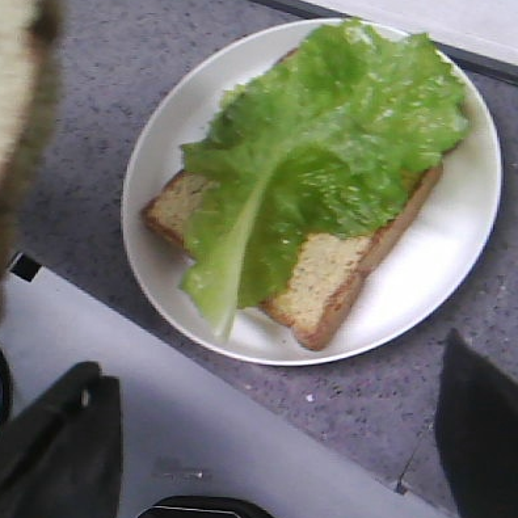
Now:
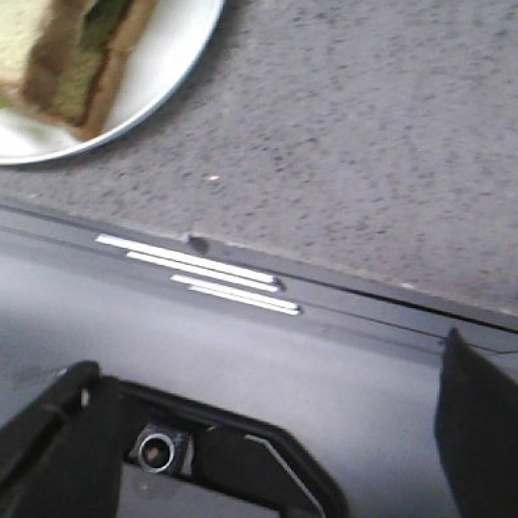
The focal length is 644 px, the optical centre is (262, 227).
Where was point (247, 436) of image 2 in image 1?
out of view
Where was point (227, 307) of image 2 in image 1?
hidden
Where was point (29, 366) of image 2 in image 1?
[170, 458]
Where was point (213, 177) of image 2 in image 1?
hidden
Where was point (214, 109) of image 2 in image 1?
hidden
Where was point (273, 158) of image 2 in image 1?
hidden
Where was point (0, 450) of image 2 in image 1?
on the gripper
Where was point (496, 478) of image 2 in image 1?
on the gripper
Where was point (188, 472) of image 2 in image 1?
out of view
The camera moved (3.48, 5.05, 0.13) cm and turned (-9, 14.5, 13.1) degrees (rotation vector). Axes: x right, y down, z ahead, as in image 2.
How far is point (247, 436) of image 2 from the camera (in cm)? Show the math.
Same point in image 1: out of view, so can't triangulate
Depth by eye ≈ 117.6 cm
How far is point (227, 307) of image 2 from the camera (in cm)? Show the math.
Same point in image 1: hidden, so can't triangulate
Depth by eye ≈ 121.1 cm
